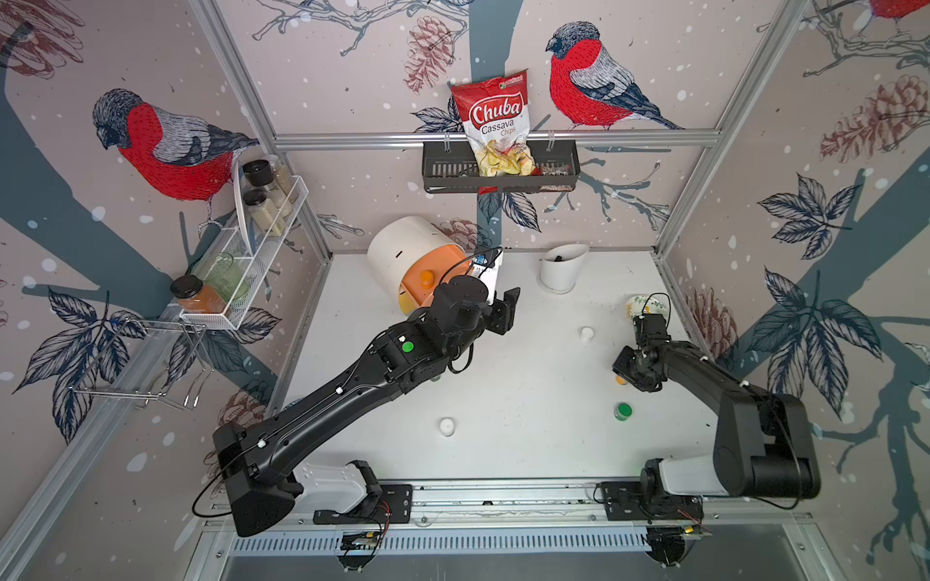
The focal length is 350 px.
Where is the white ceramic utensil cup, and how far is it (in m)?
(559, 267), 1.062 m
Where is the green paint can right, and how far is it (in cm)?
(623, 411), 84.1 cm
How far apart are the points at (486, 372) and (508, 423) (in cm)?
14.0
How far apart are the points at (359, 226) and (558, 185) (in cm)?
67.1
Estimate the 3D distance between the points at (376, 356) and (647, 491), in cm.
58.8
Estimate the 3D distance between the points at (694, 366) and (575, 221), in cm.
71.6
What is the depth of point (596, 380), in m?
0.924
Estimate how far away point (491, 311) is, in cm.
57.3
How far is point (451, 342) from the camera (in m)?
0.499
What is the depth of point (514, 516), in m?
0.731
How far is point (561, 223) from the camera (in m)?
1.217
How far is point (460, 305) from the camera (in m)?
0.457
